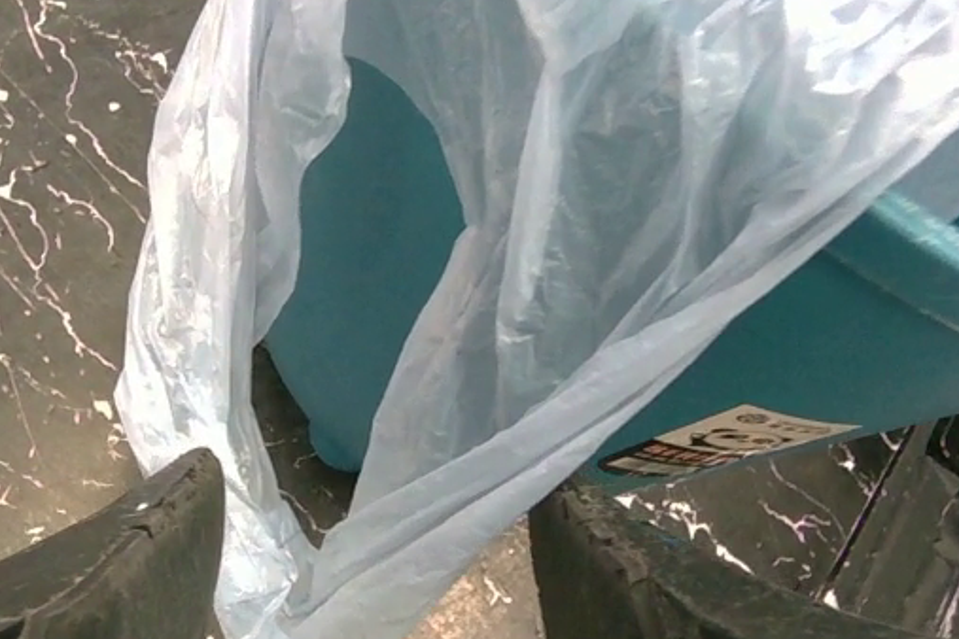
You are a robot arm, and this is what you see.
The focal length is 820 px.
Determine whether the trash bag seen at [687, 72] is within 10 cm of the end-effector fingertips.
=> yes
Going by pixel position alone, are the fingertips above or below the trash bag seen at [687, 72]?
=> below
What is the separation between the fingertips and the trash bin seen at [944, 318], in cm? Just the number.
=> 9
